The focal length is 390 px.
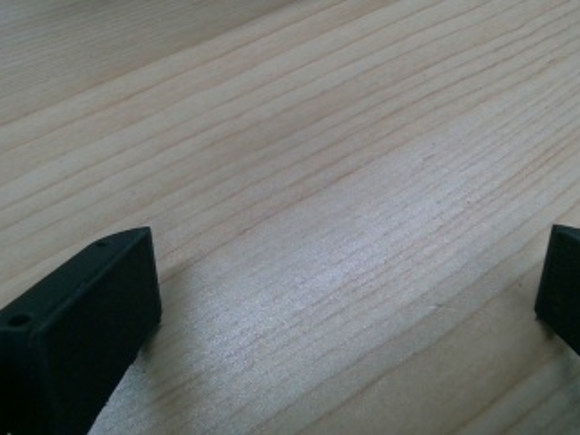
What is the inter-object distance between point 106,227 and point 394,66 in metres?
0.126

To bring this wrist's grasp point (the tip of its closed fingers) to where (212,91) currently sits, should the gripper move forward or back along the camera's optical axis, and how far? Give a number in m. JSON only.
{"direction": "forward", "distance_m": 0.047}

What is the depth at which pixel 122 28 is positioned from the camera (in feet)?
0.601

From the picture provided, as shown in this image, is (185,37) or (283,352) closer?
(283,352)

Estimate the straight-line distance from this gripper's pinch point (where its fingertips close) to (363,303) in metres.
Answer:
0.019

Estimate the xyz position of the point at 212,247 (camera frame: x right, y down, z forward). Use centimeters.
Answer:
(-2.4, 0.9, 12.6)

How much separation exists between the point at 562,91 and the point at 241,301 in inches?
5.71

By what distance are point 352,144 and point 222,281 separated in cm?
6.7

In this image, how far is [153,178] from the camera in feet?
0.462

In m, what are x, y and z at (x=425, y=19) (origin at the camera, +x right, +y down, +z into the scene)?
(0.061, -0.089, 0.174)

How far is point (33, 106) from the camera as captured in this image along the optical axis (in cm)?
16.3

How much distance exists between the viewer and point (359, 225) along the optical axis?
0.126 m

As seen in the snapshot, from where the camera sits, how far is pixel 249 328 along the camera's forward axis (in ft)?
0.372

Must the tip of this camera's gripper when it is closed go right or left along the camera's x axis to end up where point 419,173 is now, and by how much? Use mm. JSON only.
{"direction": "right", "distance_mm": 31}

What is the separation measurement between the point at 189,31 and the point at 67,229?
103mm

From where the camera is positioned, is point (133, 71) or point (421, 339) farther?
point (133, 71)

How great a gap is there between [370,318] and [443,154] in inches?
2.50

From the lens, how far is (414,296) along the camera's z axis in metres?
0.115

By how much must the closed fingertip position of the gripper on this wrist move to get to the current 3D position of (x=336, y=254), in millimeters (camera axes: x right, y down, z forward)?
(1, 4, 9)

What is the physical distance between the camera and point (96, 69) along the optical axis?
17.1 cm

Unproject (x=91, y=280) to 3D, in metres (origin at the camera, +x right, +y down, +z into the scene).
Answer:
(-0.034, 0.011, 0.069)

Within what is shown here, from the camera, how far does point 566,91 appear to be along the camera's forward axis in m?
0.148

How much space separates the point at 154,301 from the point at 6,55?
157mm

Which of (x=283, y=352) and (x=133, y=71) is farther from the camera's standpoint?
(x=133, y=71)

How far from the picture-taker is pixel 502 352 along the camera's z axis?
0.345 feet
